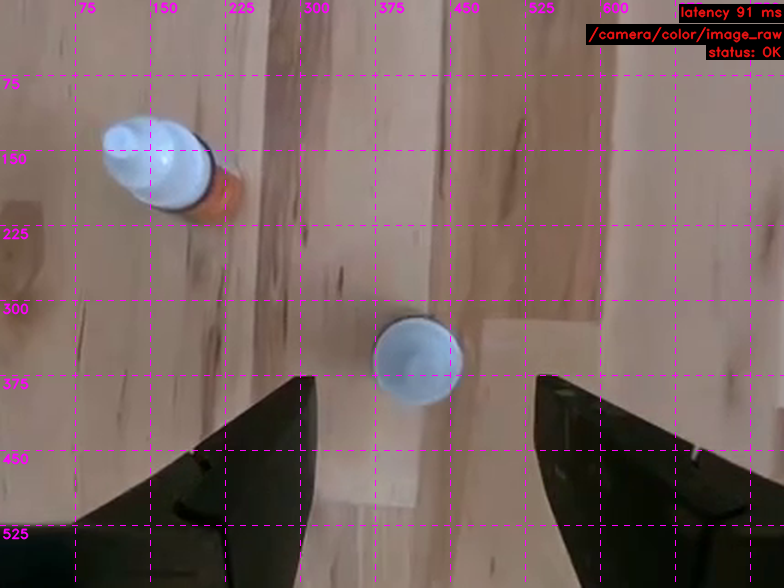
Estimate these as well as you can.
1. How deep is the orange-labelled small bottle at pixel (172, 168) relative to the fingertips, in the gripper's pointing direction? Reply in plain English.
20 mm in the pointing direction.
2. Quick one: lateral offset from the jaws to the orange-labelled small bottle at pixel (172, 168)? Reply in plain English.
From here, 50 mm to the left.
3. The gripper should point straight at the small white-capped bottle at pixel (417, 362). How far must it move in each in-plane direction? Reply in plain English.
3 mm to the left and 6 mm up.
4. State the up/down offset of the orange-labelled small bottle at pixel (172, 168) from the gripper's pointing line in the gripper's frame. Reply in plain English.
Around 39 mm up, I think.
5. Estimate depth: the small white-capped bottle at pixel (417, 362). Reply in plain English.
The camera is 110 mm from the small white-capped bottle at pixel (417, 362).
